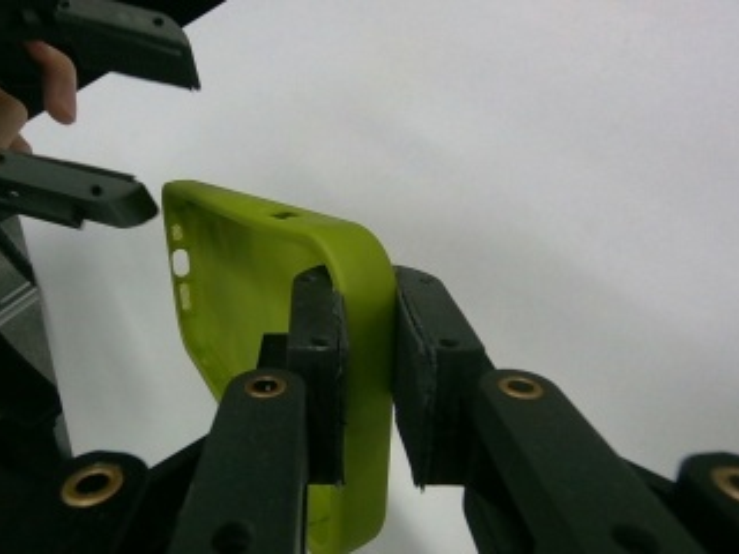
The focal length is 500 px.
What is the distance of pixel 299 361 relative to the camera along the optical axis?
6.5cm

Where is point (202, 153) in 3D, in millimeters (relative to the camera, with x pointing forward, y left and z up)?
(368, 127, 93)

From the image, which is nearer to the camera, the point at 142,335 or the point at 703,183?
the point at 703,183

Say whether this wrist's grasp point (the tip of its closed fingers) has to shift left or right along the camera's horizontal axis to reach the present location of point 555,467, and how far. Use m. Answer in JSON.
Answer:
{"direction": "right", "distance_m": 0.021}

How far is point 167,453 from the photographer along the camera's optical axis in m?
0.24

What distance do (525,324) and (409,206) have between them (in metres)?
0.10

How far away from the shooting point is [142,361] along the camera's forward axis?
27.2 cm

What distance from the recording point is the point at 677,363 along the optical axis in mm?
212

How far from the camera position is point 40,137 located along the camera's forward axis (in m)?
0.44

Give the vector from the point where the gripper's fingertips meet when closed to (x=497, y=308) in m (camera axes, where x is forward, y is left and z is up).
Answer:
(0.130, -0.062, -0.008)

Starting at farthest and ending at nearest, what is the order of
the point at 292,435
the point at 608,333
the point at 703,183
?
the point at 703,183, the point at 608,333, the point at 292,435

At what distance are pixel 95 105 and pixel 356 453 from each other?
0.49 meters

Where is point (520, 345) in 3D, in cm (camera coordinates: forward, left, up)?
(23.0, -6.6, -3.0)

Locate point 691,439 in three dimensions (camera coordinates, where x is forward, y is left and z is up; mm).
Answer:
(196, -117, -60)

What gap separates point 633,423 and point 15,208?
0.747 feet

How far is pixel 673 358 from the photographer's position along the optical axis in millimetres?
213

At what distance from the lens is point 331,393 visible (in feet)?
0.22

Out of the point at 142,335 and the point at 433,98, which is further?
the point at 433,98

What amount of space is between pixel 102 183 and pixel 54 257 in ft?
0.87

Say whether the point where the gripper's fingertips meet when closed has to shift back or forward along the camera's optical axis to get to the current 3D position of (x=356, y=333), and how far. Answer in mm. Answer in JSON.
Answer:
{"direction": "back", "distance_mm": 33}

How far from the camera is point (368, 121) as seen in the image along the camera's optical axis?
0.34m

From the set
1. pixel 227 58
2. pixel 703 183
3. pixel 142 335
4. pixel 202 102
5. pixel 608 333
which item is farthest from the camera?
pixel 227 58

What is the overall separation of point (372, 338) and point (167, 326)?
0.23 m

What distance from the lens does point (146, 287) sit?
30.3 cm

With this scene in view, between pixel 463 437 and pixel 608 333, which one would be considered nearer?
pixel 463 437

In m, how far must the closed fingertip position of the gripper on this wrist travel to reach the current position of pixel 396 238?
0.17
